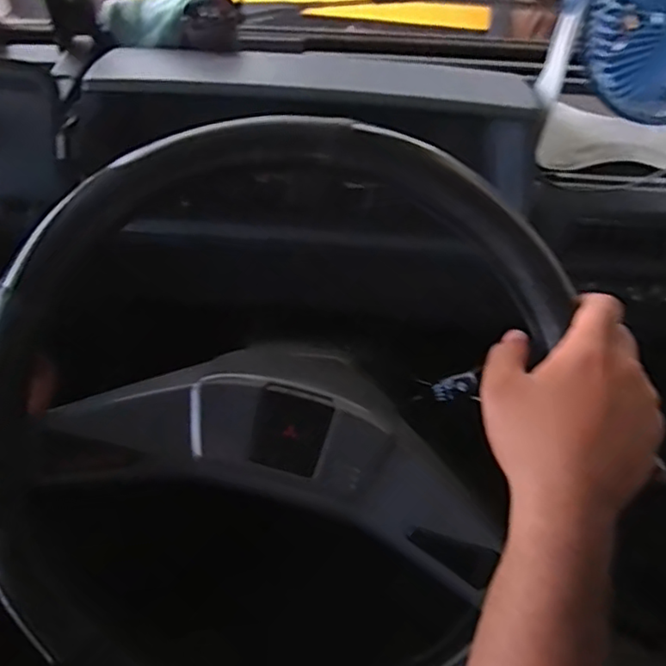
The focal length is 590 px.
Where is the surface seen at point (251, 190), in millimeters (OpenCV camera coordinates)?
(-79, -137, 585)

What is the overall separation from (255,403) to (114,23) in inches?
17.71

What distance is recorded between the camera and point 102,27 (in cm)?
61.2

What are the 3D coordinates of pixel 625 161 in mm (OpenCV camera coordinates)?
(277, -161, 584)

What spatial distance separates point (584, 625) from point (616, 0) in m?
0.471

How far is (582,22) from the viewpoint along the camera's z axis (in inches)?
20.18

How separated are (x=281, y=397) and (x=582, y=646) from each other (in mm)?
224

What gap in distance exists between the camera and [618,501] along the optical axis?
330 mm

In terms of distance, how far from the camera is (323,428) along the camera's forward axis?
0.391 m

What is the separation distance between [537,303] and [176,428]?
247 millimetres

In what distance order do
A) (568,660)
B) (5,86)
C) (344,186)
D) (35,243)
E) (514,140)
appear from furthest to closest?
(344,186) → (514,140) → (5,86) → (35,243) → (568,660)

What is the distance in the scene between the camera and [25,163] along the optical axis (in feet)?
1.612

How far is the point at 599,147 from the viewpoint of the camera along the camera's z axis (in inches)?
23.29

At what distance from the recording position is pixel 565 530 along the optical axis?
0.311 meters

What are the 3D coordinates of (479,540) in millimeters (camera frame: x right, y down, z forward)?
(94, 134, 374)

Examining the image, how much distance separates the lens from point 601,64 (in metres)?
0.522

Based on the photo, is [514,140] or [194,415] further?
[514,140]

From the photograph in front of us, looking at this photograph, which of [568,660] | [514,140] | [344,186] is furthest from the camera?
[344,186]

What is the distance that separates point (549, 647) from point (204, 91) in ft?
1.473

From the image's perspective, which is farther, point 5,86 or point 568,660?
point 5,86

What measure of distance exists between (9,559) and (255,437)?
0.178 m

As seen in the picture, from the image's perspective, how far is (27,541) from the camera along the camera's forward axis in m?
0.373

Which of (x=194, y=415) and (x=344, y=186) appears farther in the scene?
(x=344, y=186)
